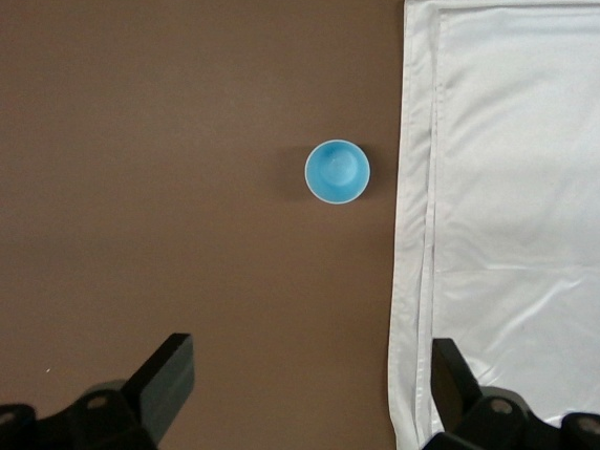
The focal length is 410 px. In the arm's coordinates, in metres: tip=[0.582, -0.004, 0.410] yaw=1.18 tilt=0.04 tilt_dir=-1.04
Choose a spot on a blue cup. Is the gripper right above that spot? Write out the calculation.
Blue cup: pixel (337, 171)
Spot straight below the gripper: (339, 211)
Offset right in the picture ≈ -0.002 m
Offset up in the picture ≈ 0.057 m
Picture right, in the arm's axes = (cos(yaw), sin(yaw)) = (cos(1.18), sin(1.18)) = (0.381, 0.925)
Picture up, in the arm's axes = (-sin(yaw), cos(yaw)) = (-0.925, 0.381)
Move = offset right × picture right + offset up × picture up = -0.002 × (0.381, 0.925) + 0.057 × (-0.925, 0.381) = (-0.053, 0.020) m
Goal = tip + move = (0.582, -0.004) + (-0.053, 0.020) = (0.529, 0.016) m
Distance to move = √((-0.053)² + 0.020²) = 0.057 m
Lined up (within 0.02 m)? 0.057 ≥ 0.02, so no
